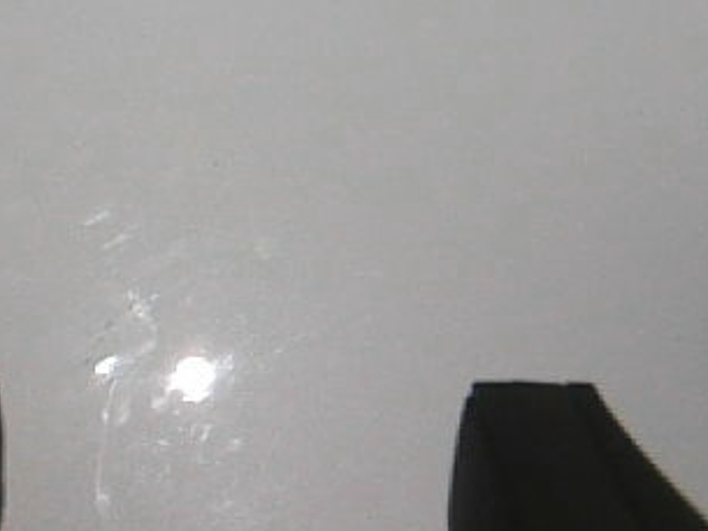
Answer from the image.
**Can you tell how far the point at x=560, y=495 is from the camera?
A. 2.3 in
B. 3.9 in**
B

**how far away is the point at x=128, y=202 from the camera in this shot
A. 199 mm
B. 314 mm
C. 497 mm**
C

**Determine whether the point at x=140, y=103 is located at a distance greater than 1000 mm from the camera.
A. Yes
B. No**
B

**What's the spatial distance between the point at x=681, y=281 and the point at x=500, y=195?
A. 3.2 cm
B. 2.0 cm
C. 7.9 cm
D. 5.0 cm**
C

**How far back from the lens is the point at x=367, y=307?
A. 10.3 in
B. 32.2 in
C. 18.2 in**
C

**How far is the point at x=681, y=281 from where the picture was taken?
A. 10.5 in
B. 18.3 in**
B

